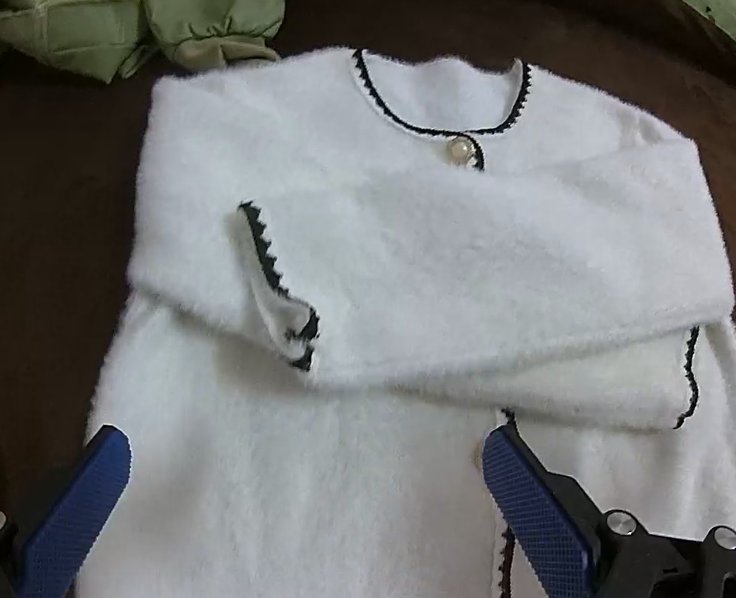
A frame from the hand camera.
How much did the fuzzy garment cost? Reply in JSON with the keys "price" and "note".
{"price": null, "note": "The photo doesn't show what the garment cost, so I can't tell."}
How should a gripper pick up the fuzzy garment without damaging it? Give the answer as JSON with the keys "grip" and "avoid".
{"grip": "Pinch a thick fold of the fabric gently and lift slowly", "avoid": "Pulling on the button or the edge trim"}
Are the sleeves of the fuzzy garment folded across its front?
Yes, they are.
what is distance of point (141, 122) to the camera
31.9cm.
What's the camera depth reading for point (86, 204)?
28.5cm.
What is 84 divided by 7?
It is 12.
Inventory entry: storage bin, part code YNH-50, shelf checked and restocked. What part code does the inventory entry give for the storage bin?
YNH-50
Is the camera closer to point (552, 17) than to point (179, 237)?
No.
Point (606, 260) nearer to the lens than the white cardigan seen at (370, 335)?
No.
